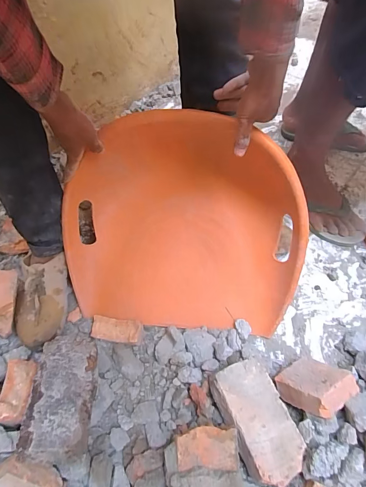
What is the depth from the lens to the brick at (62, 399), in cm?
49.3
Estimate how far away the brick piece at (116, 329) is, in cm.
61.5
